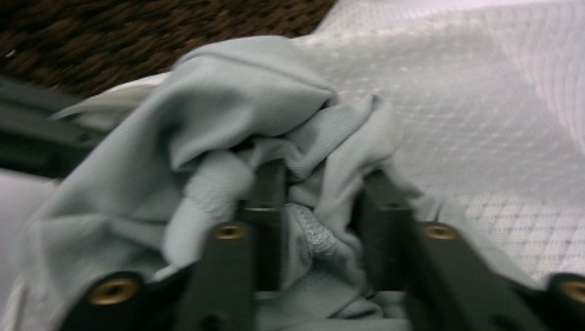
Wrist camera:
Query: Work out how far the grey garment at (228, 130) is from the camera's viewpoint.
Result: About 8.3 cm.
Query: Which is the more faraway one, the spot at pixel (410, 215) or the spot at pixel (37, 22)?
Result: The spot at pixel (37, 22), I'd say.
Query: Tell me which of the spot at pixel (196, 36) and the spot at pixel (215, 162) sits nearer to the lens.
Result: That's the spot at pixel (215, 162).
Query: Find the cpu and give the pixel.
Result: I can't tell, because I don't see any cpu.
